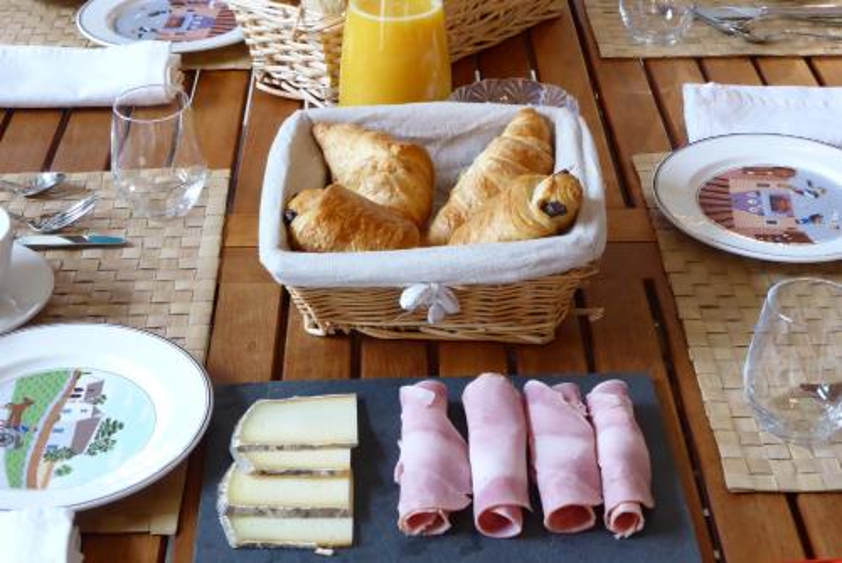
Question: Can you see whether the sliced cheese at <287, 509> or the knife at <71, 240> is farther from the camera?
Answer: The knife, I'd say.

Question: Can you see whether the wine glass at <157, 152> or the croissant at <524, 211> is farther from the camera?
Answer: The wine glass, I'd say.

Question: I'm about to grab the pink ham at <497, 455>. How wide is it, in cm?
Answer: Somewhere near 3.6 cm.

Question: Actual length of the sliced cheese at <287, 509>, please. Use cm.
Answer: 8.9 cm, roughly.

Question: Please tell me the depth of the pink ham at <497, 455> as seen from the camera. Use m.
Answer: The camera is 1.039 m from the pink ham at <497, 455>.

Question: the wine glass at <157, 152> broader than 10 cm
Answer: No.

